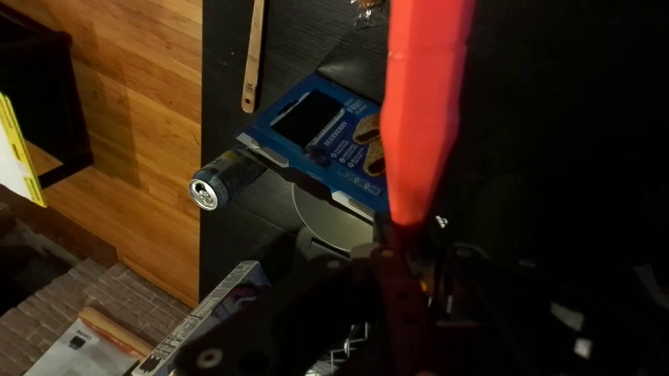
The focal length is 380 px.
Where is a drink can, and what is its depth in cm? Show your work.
Position in the image: (225, 180)
Endpoints: (211, 161), (237, 193)
Size in pixels = √((237 − 211)² + (193 − 161)²) = 41 px
Real size ≈ 6.4 cm
Depth = focal length × real size / size in pixels = 380 × 6.4 / 41 = 59.3 cm
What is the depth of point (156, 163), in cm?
227.2
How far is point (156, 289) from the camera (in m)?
3.394
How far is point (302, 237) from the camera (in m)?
0.712
